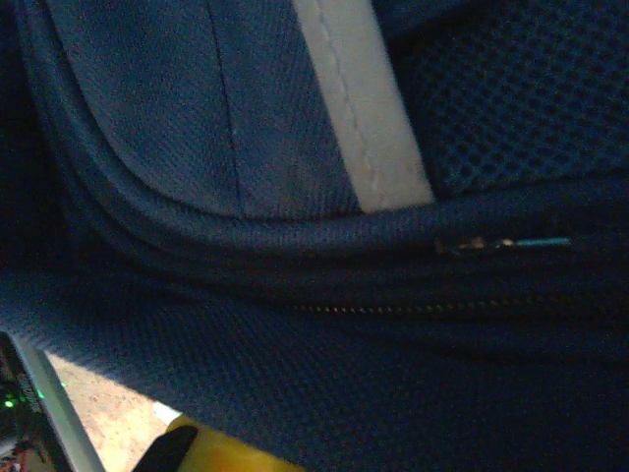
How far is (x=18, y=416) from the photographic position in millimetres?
348

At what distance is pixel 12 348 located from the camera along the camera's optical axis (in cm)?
37.0

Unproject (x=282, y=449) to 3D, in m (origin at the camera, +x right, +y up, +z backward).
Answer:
(-0.005, -0.031, -0.057)

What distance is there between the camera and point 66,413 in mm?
335

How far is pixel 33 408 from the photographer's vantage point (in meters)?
0.353

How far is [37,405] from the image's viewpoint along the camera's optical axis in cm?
35.3

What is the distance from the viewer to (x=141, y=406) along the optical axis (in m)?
0.268

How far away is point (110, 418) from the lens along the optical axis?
293mm

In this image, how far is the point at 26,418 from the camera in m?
0.350

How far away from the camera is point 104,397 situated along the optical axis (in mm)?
295
